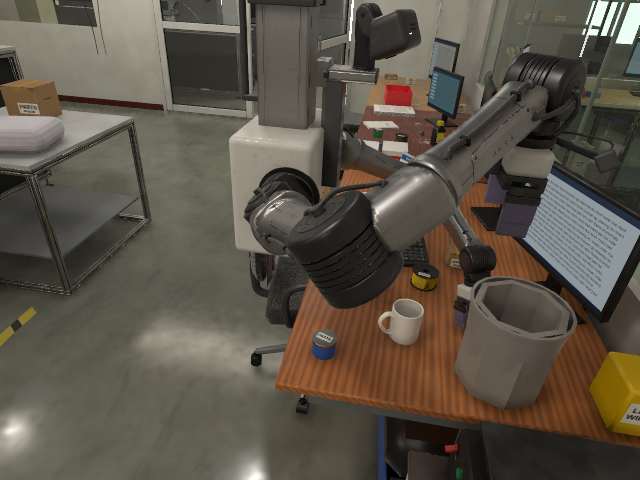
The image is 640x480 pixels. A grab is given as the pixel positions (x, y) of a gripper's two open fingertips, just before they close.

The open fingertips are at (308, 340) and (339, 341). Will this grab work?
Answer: Yes

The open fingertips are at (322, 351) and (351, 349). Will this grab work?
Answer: No

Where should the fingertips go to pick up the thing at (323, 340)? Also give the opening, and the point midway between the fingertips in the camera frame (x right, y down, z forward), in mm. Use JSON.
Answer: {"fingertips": [[307, 345], [339, 347]], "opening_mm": 80, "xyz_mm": [9, 268, 1071]}

